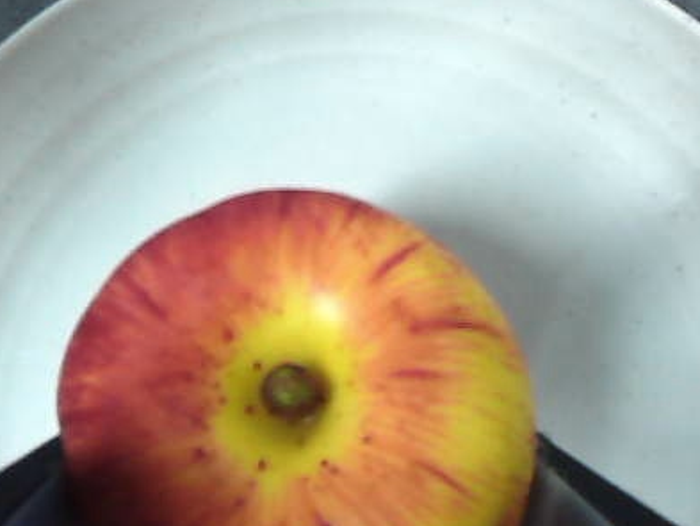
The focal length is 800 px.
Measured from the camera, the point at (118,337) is 104 mm away.
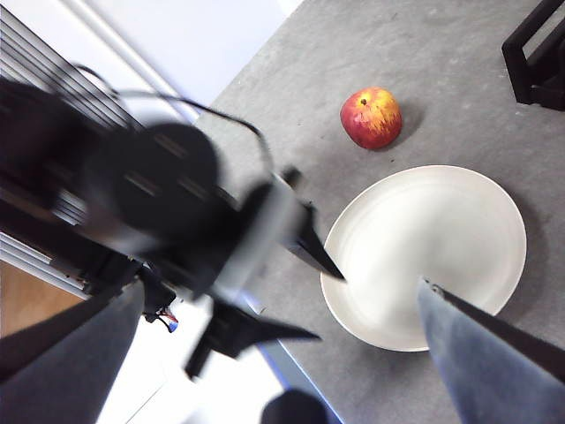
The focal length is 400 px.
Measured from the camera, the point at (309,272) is 477 mm away.
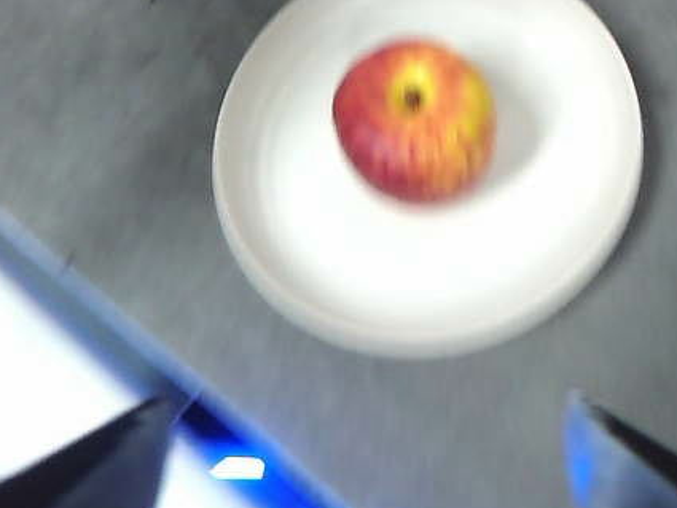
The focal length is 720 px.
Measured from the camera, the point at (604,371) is 316 mm away.
